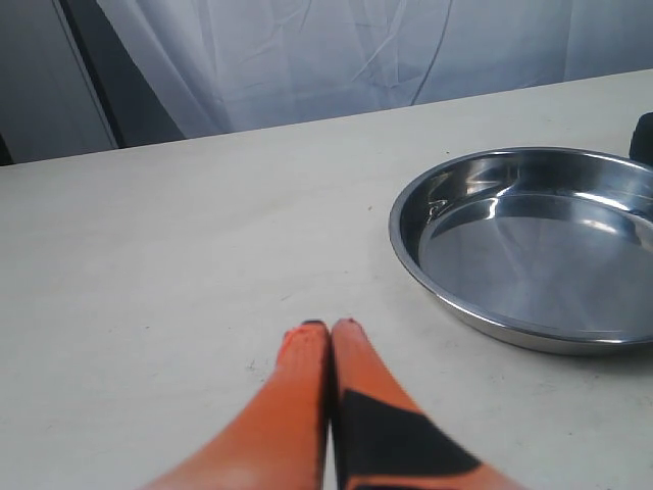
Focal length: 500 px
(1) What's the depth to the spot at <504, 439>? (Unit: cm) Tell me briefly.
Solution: In camera coordinates, the spot at <504, 439> has a depth of 27.9 centimeters.
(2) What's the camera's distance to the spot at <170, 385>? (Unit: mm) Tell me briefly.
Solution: Looking through the camera, the spot at <170, 385> is about 341 millimeters away.
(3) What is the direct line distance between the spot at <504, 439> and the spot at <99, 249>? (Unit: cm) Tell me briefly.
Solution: The distance separating the spot at <504, 439> and the spot at <99, 249> is roughly 39.5 centimeters.
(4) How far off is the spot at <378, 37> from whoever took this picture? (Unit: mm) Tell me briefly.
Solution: Seen from the camera, the spot at <378, 37> lies at a depth of 799 millimeters.
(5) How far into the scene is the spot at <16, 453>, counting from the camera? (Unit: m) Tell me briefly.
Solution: Measured from the camera, the spot at <16, 453> is 0.311 meters away.
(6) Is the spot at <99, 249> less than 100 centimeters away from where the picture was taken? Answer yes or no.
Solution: Yes
